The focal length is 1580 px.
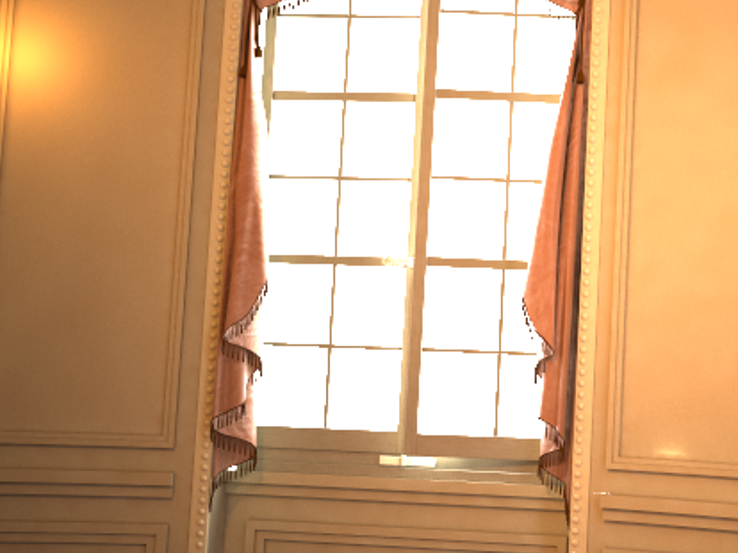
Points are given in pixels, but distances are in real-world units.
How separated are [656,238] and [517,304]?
651 mm

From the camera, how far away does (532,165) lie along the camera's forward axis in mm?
5803

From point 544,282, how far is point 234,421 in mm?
1238

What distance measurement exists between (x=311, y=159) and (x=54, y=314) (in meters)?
1.07

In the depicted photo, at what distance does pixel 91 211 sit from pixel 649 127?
6.63 ft

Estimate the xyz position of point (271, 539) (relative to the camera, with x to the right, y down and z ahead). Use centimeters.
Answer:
(-35, 97, 605)

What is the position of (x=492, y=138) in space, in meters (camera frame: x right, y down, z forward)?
(0.45, -0.51, 5.83)

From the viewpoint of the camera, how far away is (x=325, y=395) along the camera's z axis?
19.7 feet

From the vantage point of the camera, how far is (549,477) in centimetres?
572

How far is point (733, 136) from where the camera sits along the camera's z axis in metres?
5.22

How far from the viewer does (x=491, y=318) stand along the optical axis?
5.79 meters

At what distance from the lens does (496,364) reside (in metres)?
5.78

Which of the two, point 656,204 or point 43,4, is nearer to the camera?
point 656,204

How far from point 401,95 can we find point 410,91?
0.12 ft

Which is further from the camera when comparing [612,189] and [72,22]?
[72,22]

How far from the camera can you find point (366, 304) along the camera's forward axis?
19.7 feet

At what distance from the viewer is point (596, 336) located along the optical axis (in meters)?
5.45

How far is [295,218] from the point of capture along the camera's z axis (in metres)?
6.11

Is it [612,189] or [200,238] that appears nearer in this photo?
[612,189]

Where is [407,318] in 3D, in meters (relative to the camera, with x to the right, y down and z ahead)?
(0.14, 0.15, 5.93)

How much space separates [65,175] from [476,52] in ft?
5.03
